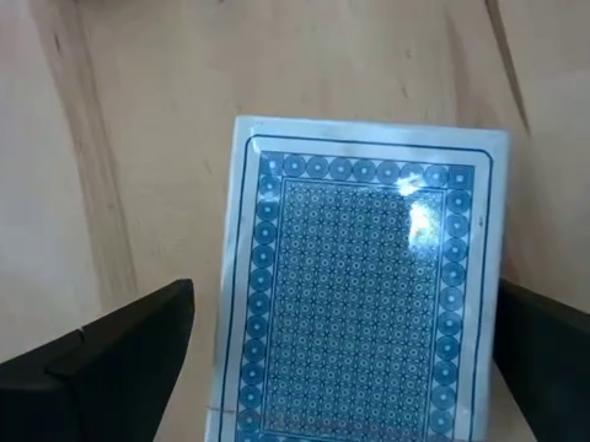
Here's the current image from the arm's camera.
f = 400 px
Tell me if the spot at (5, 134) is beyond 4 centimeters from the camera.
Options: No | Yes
Yes
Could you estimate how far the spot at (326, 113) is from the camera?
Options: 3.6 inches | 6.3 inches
3.6 inches
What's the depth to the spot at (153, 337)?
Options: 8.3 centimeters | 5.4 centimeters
8.3 centimeters
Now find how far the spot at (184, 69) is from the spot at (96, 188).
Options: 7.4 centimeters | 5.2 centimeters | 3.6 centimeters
3.6 centimeters
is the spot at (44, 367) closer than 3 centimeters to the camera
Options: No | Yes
No
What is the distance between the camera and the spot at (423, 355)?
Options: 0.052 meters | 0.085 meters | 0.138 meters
0.085 meters
